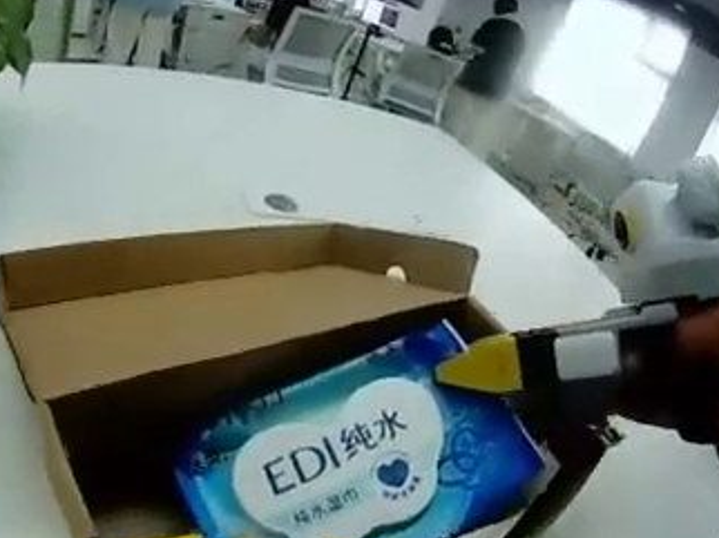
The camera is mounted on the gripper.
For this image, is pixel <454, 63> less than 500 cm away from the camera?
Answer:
Yes
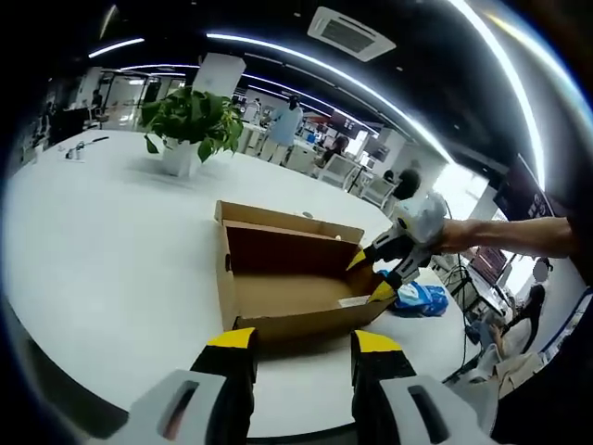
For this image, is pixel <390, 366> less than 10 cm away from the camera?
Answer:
Yes
